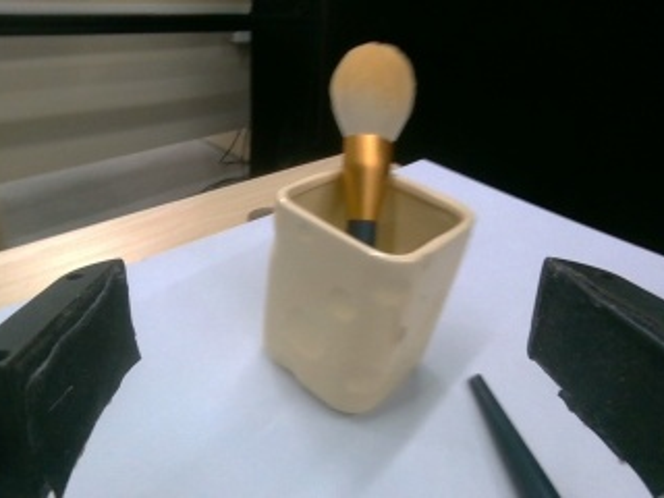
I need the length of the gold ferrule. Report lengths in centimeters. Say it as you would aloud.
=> four centimetres
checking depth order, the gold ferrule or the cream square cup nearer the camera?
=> the cream square cup
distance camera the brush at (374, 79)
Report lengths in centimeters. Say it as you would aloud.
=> twenty-three centimetres
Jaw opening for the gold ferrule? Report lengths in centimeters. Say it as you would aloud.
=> two centimetres
